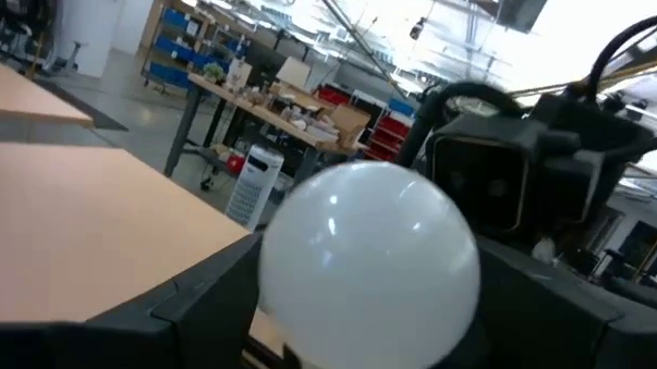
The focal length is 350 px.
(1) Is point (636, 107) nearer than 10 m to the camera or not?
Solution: yes
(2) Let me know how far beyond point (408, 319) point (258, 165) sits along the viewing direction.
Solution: 1.58 m
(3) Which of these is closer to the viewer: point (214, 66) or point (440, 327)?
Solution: point (440, 327)
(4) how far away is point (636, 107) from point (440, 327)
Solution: 5.70 m
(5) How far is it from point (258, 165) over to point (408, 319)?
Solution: 1.62 m
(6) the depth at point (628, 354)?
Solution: 0.05 m
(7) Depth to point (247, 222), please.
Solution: 1.73 m
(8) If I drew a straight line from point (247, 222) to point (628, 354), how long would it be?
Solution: 1.74 m
